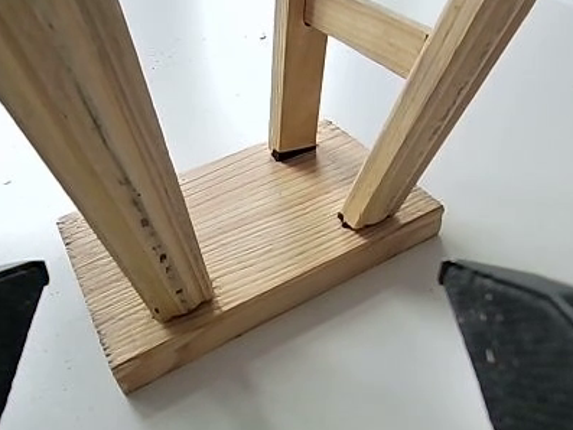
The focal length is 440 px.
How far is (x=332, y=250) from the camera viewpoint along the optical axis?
10.33 inches

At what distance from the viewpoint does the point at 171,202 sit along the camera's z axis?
17.1cm

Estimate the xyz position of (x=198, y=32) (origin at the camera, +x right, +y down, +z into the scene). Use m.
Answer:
(-0.110, -0.226, 0.555)

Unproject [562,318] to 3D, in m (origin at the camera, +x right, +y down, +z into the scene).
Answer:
(0.039, 0.015, 0.064)

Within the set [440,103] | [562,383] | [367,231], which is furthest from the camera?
[367,231]

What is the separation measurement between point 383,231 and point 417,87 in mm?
93

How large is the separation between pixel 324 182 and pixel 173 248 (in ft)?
0.49

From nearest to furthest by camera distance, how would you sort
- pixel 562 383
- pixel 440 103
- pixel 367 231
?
pixel 562 383 < pixel 440 103 < pixel 367 231

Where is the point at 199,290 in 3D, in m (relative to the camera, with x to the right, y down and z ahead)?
(-0.045, 0.039, 0.223)

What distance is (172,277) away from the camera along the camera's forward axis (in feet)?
0.66

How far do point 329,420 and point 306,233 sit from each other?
0.359 ft

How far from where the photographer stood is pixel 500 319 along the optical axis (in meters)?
0.08

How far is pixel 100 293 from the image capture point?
0.24 m

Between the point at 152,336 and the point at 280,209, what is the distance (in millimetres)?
117

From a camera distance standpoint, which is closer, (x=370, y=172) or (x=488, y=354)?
(x=488, y=354)

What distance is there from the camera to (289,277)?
0.814 feet

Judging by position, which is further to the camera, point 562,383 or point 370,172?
point 370,172

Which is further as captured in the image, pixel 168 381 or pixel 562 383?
pixel 168 381

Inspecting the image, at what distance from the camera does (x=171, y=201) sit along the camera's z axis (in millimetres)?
171

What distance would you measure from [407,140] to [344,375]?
0.417 ft

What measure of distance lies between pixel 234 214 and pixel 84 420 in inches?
5.82

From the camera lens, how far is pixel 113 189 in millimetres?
149

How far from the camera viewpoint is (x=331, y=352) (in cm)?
24.3
